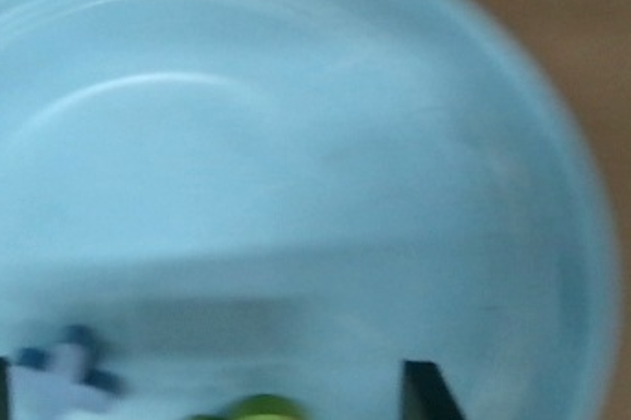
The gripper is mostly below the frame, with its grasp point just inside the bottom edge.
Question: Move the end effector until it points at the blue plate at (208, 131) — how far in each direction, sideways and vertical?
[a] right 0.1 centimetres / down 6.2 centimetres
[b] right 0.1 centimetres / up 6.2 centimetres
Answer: b

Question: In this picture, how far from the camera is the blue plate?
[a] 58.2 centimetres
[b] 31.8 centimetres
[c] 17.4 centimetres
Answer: c

